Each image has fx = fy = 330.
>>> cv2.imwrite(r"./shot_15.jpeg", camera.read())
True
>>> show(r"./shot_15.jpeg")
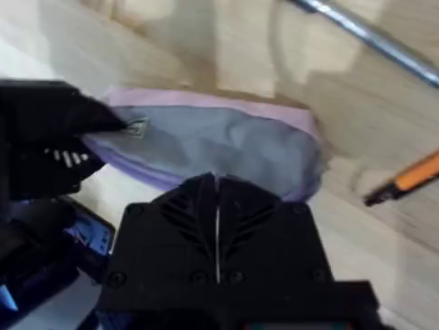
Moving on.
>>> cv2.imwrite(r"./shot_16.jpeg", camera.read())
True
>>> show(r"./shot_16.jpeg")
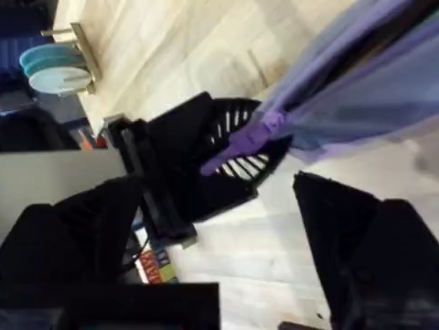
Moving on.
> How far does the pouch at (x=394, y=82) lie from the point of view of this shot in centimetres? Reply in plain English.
I'd estimate 16.9 cm.
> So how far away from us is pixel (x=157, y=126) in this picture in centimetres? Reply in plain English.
Depth: 24.9 cm.
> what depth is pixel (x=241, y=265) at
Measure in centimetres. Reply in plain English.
50.5 cm.
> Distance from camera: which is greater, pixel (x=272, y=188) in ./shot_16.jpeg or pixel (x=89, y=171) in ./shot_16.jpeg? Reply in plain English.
Farther: pixel (x=272, y=188) in ./shot_16.jpeg
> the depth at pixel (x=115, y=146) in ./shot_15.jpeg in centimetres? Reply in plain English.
Roughly 26.1 cm from the viewpoint.
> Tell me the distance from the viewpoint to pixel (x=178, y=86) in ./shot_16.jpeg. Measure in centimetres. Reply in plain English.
Its depth is about 47.3 cm.
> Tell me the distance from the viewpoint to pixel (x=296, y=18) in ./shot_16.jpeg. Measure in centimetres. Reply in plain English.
Around 29.3 cm.
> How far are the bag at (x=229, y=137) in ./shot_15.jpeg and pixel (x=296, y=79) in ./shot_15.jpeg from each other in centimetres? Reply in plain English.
About 7.5 cm apart.
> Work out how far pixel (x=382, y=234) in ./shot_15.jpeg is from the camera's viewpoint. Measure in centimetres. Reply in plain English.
31.1 cm or so.
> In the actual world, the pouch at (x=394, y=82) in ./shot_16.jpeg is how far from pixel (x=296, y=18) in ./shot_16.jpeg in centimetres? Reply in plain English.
The distance is about 15.3 cm.
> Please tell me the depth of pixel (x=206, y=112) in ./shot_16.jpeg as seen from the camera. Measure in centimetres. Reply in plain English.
Roughly 24.5 cm from the viewpoint.
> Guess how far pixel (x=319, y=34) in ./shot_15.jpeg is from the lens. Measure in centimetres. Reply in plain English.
I'd say 24.7 cm.
